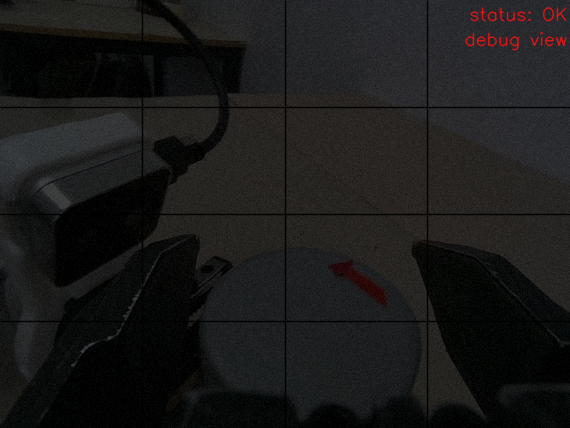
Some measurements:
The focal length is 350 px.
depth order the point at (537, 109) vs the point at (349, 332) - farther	The point at (537, 109)
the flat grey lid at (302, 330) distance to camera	8 cm
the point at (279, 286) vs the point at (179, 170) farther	The point at (179, 170)
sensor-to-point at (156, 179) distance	12 cm
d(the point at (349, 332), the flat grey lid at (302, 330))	1 cm
